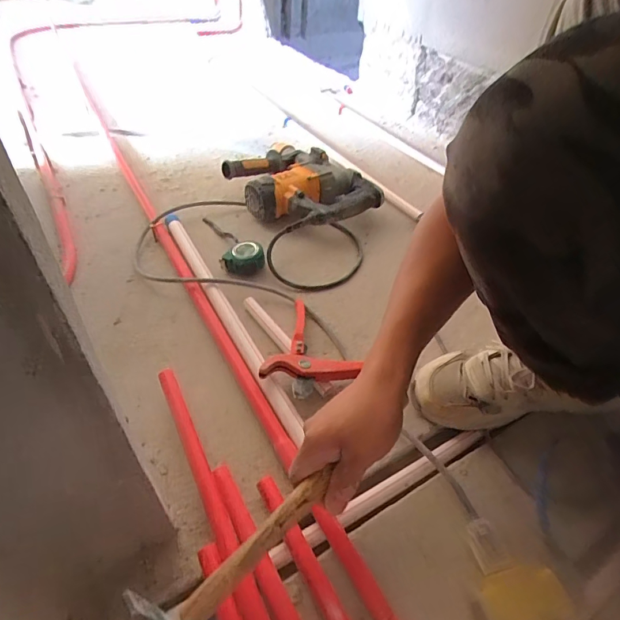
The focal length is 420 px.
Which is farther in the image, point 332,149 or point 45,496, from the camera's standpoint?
point 332,149

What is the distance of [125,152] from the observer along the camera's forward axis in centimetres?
110.8

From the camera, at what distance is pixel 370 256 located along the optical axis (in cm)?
79.6

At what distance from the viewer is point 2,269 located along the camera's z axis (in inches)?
7.27

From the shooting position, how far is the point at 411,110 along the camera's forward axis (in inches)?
50.75

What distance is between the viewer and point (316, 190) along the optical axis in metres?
0.87

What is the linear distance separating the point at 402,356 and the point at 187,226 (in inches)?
23.53

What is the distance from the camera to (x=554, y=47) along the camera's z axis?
8.11 inches

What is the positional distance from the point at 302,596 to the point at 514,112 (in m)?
0.45

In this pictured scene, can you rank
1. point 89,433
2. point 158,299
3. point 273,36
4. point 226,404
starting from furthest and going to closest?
point 273,36, point 158,299, point 226,404, point 89,433

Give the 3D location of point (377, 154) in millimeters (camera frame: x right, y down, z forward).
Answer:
(187, -431, 1161)

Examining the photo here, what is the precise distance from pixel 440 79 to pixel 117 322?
3.568 feet

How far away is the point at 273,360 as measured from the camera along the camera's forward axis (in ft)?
1.79

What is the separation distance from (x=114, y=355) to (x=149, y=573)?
295 mm

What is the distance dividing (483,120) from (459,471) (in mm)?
427

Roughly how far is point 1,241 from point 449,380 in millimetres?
502

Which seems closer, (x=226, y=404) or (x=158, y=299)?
(x=226, y=404)

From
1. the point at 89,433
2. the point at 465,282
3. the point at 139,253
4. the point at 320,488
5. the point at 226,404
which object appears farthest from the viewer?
the point at 139,253

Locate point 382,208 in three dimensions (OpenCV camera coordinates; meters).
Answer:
(0.153, -0.213, 0.877)

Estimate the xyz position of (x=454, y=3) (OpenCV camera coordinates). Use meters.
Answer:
(0.367, -0.778, 1.059)

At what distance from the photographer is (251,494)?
481mm

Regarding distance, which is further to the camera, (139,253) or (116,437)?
(139,253)

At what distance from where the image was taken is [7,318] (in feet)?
0.66
